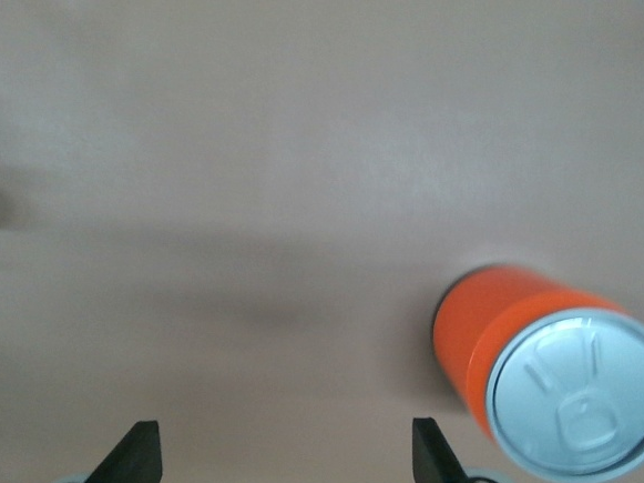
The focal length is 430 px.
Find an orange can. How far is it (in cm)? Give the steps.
Pixel: (560, 376)
Edges: (517, 462), (582, 291)
Apparent size = √((582 − 517)² + (462 − 291)²) = 183 px
True size ≈ 17.1 cm
Depth = focal length × true size / apparent size = 430 × 17.1 / 183 = 40.2 cm
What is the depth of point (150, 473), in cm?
14.2
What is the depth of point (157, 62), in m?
0.561
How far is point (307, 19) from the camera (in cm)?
53.8
